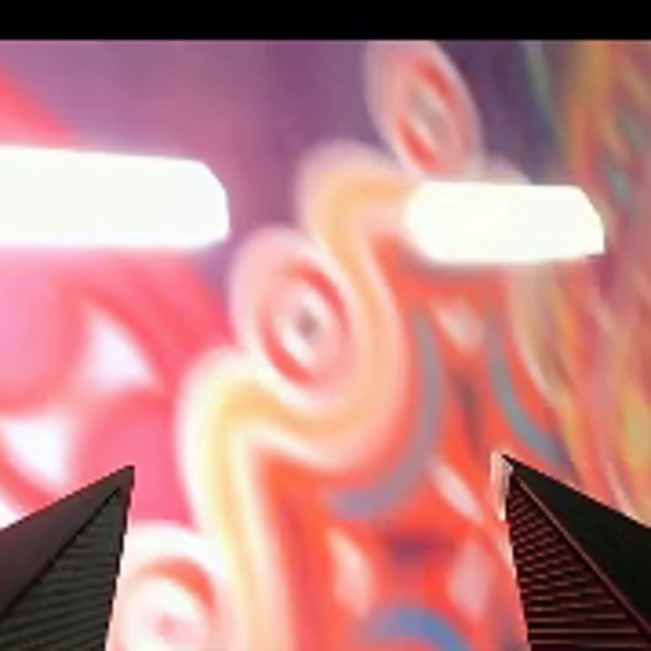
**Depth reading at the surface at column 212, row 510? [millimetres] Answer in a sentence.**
It's 429 millimetres away.

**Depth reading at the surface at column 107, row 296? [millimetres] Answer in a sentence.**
It's 398 millimetres away.

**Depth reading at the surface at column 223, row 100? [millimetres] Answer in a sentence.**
It's 444 millimetres away.

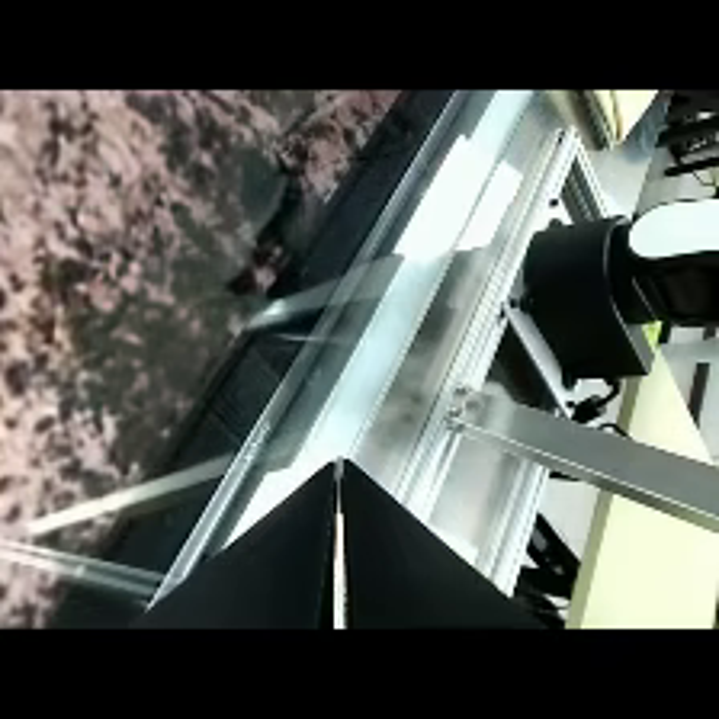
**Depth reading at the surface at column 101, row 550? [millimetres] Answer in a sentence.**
It's 375 millimetres away.

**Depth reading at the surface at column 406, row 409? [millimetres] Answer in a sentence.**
It's 549 millimetres away.

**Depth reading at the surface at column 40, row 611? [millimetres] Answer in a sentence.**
It's 351 millimetres away.

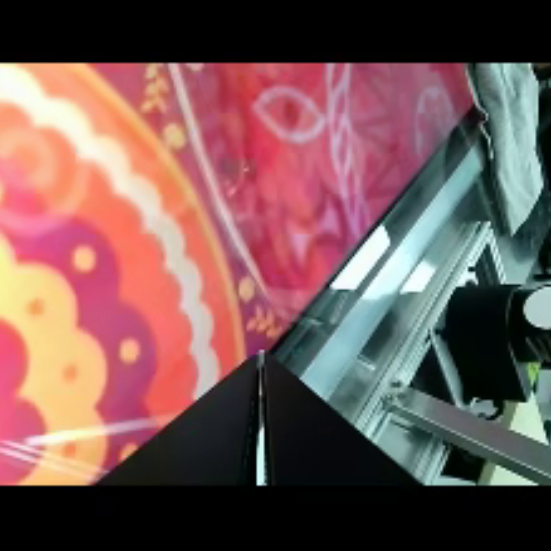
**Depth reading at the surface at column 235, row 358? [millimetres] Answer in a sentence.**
It's 473 millimetres away.

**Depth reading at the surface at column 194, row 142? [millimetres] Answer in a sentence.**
It's 442 millimetres away.

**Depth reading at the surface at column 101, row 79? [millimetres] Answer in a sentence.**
It's 379 millimetres away.

